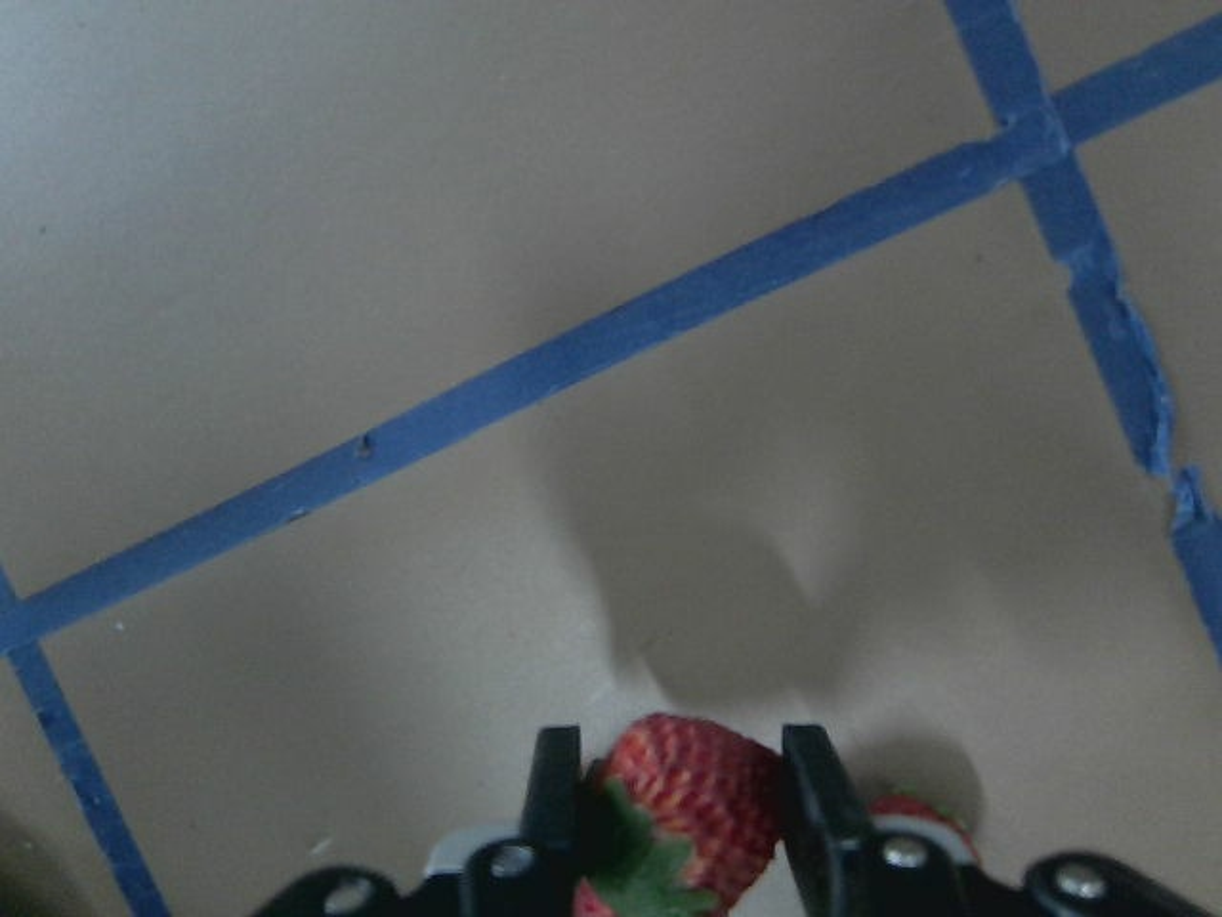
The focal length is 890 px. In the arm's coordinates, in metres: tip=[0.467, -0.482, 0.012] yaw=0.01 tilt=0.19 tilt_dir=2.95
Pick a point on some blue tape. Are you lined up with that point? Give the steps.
Blue tape: pixel (31, 667)
Where the gripper would land: (681, 781)
Offset right in the image ≈ -0.153 m
Offset up in the image ≈ 0.012 m
Image right, in the arm's axes = (cos(yaw), sin(yaw)) = (cos(0.01), sin(0.01)) = (1.000, 0.010)
Image up, in the arm's axes = (-sin(yaw), cos(yaw)) = (-0.010, 1.000)
Move = offset right × image right + offset up × image up = -0.153 × (1.000, 0.010) + 0.012 × (-0.010, 1.000) = (-0.153, 0.010) m
Goal = tip + move = (0.467, -0.482) + (-0.153, 0.010) = (0.314, -0.472) m
Length of the move = √((-0.153)² + 0.010²) = 0.153 m
Lined up (within 0.02 m)? 0.153 ≥ 0.02, so no
